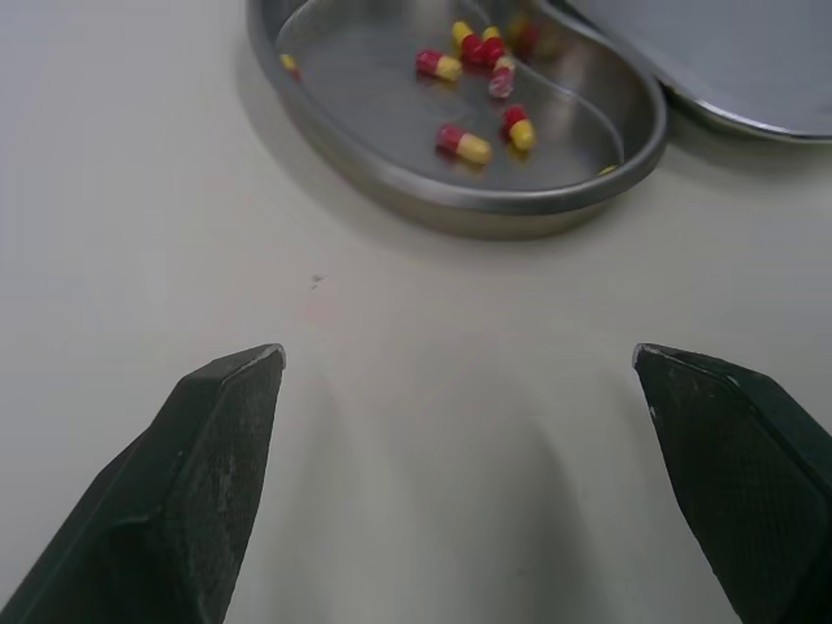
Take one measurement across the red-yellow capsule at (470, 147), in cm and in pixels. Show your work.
Actual size: about 2.0 cm
Opposite edges: (438, 132), (491, 157)
Size in pixels = sqrt((491 - 438)^2 + (157 - 132)^2) = 59 px
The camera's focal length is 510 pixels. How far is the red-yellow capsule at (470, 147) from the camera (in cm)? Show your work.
Depth = focal length * actual size / size in pixels = 510 * 2.0 / 59 = 17.3 cm
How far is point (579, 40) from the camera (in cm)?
19.1
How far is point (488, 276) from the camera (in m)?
0.147
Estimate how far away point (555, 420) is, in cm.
12.2
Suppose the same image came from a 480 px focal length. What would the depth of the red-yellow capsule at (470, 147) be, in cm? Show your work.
Depth = focal length * actual size / size in pixels = 480 * 2.0 / 59 = 16.3 cm
